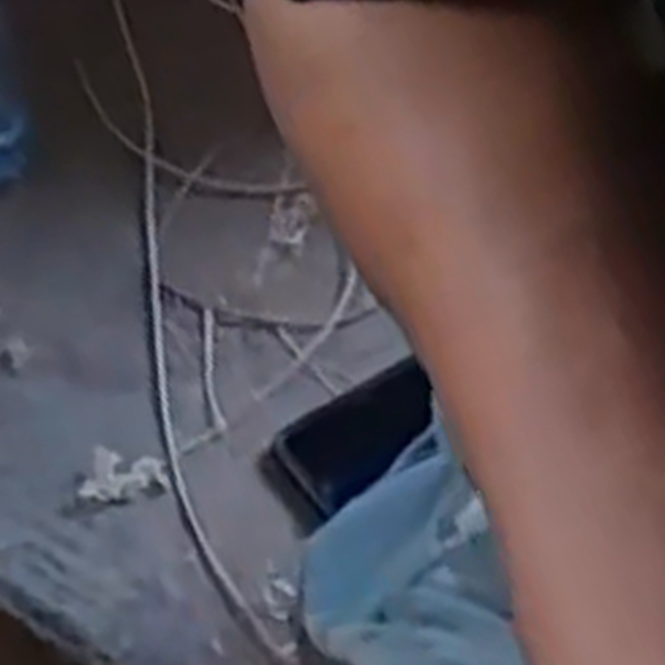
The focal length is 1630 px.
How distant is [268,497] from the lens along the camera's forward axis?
0.720 metres

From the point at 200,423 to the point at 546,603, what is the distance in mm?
493

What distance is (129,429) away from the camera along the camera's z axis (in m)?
0.751

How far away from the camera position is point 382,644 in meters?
0.406

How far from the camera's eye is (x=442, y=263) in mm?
309

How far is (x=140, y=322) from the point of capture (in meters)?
0.794

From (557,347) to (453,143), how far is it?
0.045m

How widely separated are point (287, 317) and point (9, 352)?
135 mm

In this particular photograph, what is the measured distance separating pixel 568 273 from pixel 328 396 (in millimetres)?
460

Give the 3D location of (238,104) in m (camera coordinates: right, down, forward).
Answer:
(-0.066, -0.158, 1.133)

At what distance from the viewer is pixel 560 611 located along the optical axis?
268 mm

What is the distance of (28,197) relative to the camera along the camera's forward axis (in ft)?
2.739

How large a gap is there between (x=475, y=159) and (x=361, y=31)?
3.5 cm

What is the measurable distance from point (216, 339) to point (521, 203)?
1.586ft

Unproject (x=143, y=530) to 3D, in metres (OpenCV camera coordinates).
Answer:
(-0.084, 0.087, 0.715)

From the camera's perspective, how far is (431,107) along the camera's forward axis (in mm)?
313

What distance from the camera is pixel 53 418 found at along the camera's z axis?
2.480ft

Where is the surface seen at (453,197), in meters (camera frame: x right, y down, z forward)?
(0.023, -0.026, 0.309)
